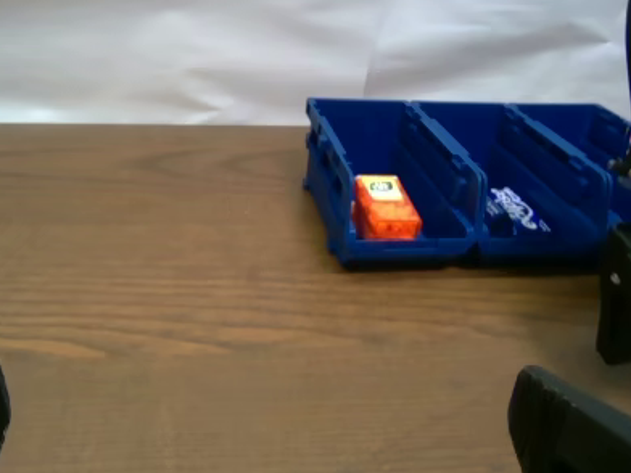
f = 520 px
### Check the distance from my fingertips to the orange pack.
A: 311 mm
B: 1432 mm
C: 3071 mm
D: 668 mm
A

